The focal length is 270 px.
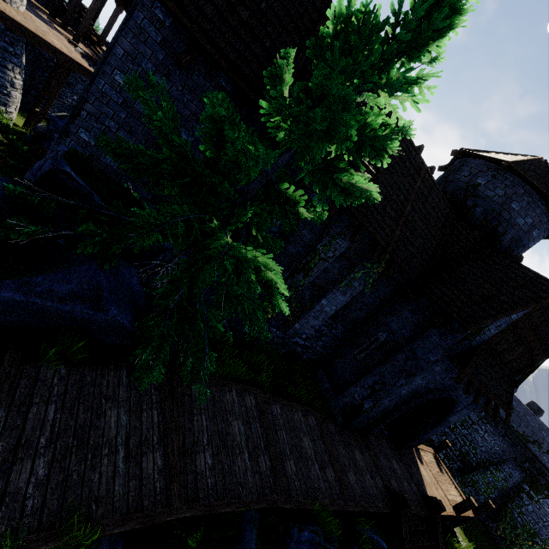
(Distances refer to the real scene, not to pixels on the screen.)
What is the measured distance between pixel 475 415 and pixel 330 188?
3745cm

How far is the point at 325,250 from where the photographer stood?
931cm

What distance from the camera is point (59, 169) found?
161 inches

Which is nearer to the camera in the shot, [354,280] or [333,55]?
[333,55]

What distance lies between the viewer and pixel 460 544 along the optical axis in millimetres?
12125

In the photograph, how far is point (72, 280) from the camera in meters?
4.11

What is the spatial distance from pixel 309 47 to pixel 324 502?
1169 cm

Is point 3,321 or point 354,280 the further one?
point 354,280

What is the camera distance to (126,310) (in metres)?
4.85

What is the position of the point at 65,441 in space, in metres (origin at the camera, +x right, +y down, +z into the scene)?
(-3.29, 2.63, 4.33)

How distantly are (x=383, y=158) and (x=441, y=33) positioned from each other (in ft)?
6.15

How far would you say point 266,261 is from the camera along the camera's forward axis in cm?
455

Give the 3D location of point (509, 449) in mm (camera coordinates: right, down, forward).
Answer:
(23402, 17434, 27281)

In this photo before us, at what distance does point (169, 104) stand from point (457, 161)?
14.6m

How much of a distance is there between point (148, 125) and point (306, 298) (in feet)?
26.3

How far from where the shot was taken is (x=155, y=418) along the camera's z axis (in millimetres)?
5645

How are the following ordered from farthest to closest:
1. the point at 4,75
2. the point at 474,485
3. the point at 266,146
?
the point at 474,485 > the point at 4,75 > the point at 266,146

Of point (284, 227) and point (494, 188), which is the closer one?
point (284, 227)

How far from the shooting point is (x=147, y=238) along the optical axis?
3088 millimetres

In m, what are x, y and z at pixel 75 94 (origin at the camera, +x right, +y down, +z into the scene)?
(-15.12, -13.63, 20.81)

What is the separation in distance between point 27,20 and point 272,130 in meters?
18.6

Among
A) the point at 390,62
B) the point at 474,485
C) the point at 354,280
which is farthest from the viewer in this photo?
the point at 474,485

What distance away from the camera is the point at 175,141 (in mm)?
4324
